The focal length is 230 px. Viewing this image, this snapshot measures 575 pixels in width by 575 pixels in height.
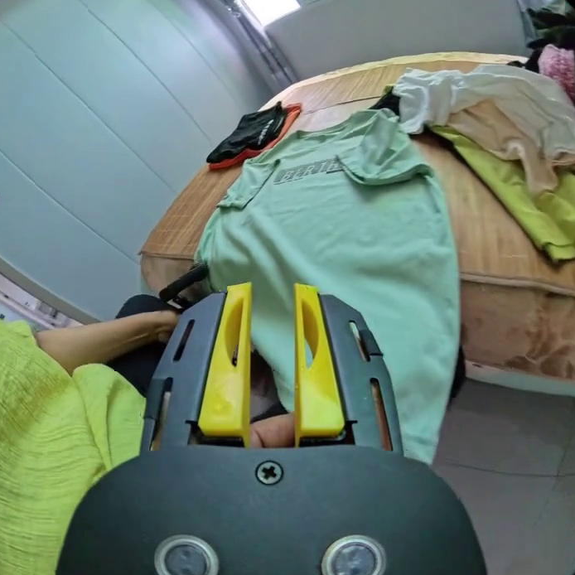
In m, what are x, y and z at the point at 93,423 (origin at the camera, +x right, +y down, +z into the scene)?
(-0.205, 0.142, 0.164)

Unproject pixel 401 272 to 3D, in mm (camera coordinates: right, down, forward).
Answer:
(153, -22, 290)

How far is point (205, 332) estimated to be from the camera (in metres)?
0.09

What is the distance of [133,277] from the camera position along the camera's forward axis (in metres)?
1.33

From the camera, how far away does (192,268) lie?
1.819 ft

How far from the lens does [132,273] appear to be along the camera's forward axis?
1.31 meters

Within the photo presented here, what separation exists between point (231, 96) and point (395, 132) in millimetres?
1995

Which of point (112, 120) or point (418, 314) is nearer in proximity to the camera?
point (418, 314)

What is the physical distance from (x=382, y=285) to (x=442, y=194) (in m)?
0.20

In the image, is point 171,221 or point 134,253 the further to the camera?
point 134,253

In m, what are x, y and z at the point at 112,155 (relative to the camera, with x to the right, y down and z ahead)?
(-1.082, -0.851, 1.065)

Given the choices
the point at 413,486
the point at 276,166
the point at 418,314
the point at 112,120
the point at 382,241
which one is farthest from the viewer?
the point at 112,120

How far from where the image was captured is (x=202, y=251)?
0.55 meters

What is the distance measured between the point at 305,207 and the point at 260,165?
338 mm

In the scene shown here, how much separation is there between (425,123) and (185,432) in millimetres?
650

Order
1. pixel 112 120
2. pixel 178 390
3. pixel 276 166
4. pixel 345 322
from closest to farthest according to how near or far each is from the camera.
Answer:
pixel 178 390 → pixel 345 322 → pixel 276 166 → pixel 112 120

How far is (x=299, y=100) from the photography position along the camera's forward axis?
99.4cm

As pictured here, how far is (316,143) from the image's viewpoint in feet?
2.04

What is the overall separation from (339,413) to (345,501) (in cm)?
2.7

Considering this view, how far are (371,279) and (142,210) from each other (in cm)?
154.6

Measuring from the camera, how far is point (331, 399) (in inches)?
2.59

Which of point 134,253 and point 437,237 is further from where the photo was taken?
point 134,253

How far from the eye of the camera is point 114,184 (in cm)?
112.3
